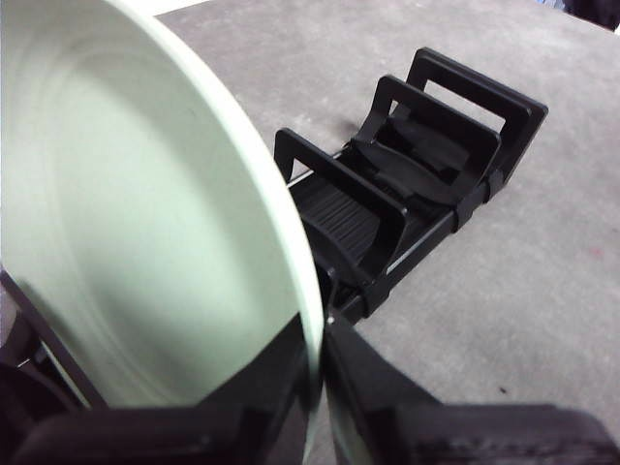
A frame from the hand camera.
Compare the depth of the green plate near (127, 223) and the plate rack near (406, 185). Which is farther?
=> The plate rack
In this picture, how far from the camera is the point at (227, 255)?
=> 5.6 in
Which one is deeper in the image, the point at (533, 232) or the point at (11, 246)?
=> The point at (533, 232)
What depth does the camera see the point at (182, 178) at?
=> 5.6 in
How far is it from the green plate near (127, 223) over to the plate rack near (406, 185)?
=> 9.5 in
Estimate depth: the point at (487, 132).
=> 12.1 in
